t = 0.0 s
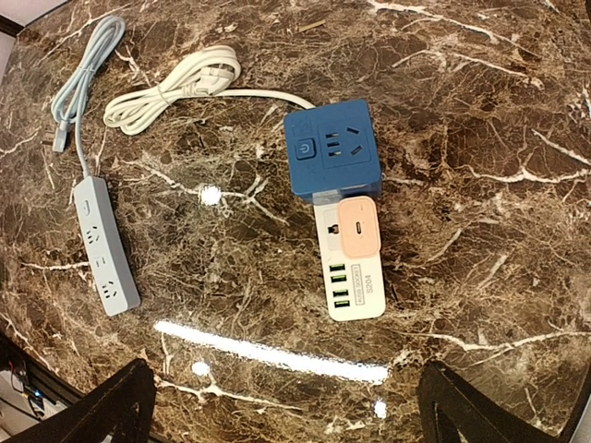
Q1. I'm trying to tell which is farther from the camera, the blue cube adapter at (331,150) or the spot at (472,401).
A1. Seen from the camera, of the blue cube adapter at (331,150) and the spot at (472,401) the further one is the blue cube adapter at (331,150).

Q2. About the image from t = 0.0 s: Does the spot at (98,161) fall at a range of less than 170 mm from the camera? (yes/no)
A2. no

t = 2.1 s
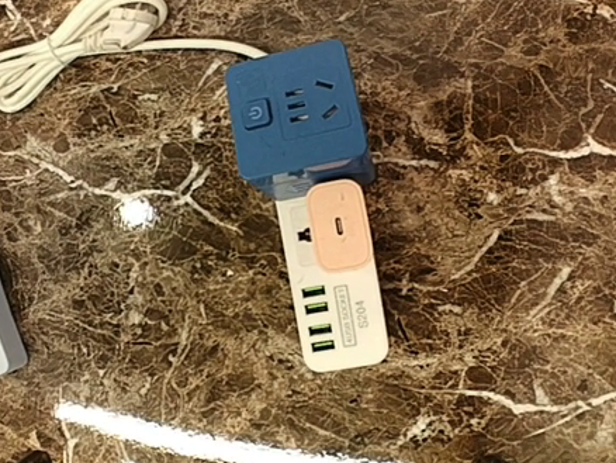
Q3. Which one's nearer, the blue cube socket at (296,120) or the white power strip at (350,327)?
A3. In this photo, of the blue cube socket at (296,120) and the white power strip at (350,327), the one closer to the camera is the blue cube socket.

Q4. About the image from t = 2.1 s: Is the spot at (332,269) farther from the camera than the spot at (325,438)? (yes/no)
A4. no

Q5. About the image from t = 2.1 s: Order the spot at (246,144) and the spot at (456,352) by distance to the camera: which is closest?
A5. Comparing the spot at (246,144) and the spot at (456,352), the smaller distance from the camera belongs to the spot at (246,144).

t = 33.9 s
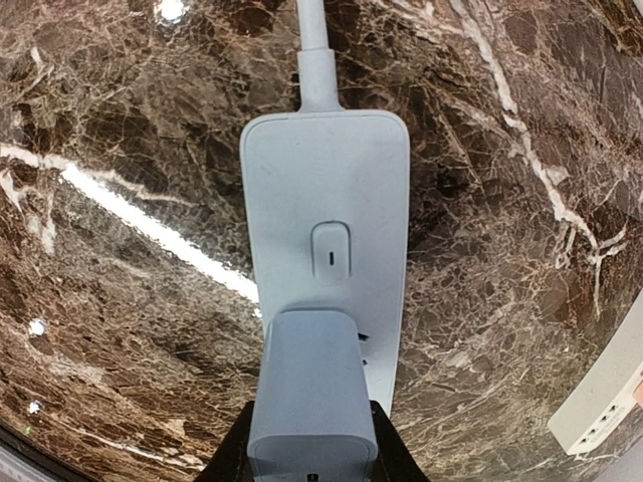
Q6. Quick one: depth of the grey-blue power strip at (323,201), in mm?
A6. Measured from the camera, the grey-blue power strip at (323,201) is 88 mm away.

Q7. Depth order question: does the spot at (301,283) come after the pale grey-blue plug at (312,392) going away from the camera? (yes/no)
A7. yes

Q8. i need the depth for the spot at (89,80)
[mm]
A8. Seen from the camera, the spot at (89,80) lies at a depth of 95 mm.

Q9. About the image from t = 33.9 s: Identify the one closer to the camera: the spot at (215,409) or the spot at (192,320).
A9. When the spot at (215,409) and the spot at (192,320) are compared by distance to the camera, the closer is the spot at (192,320).

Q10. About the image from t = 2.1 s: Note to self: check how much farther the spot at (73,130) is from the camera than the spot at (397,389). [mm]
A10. Compared with the spot at (397,389), the spot at (73,130) is farther from the lens by 45 mm.

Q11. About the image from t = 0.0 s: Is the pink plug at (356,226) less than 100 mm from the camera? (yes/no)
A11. no

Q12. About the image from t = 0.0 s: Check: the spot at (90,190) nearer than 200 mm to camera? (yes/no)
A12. no

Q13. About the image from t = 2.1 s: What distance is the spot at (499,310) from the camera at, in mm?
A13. The image puts the spot at (499,310) at a depth of 281 mm.

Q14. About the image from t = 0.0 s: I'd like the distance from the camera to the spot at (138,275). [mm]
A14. The spot at (138,275) has a depth from the camera of 349 mm.

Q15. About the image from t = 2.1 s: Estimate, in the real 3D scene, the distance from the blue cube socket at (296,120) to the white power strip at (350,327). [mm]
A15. The Euclidean distance from the blue cube socket at (296,120) to the white power strip at (350,327) measures 118 mm.

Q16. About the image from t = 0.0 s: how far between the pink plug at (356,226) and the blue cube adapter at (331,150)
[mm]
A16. The vector from the pink plug at (356,226) to the blue cube adapter at (331,150) has a length of 54 mm.

